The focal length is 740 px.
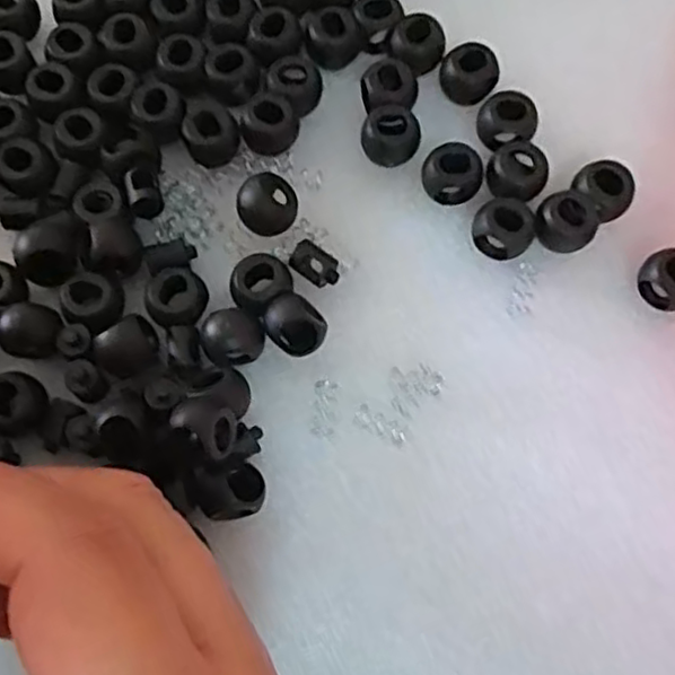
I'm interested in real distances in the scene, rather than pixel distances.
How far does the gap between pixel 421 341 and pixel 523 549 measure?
65mm

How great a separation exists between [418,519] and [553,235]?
94mm

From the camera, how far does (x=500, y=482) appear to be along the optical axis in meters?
0.207

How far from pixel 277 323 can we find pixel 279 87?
0.078m

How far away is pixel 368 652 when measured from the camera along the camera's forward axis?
0.627 ft

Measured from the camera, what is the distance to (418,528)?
0.202m

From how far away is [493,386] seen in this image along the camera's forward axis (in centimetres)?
21.5

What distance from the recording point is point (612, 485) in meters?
0.208

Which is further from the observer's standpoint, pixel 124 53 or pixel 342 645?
pixel 124 53

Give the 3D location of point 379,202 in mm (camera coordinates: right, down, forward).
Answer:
(13, -40, 236)

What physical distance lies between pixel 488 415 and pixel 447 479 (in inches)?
0.85

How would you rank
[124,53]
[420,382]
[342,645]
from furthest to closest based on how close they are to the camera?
[124,53], [420,382], [342,645]

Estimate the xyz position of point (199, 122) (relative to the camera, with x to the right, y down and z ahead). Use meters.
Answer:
(-0.042, -0.063, 0.229)

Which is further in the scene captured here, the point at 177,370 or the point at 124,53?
the point at 124,53

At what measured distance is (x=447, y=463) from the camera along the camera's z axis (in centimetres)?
20.8

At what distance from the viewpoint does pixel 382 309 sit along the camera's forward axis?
0.733 feet

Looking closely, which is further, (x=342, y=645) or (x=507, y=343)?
(x=507, y=343)

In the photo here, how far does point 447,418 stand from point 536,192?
0.243 feet

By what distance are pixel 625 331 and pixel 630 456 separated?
0.121ft

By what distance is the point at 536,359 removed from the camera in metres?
0.218

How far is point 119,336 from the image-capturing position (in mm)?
202

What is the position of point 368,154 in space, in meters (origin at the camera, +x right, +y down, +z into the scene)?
(0.009, -0.055, 0.238)

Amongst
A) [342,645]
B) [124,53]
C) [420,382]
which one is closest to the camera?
[342,645]
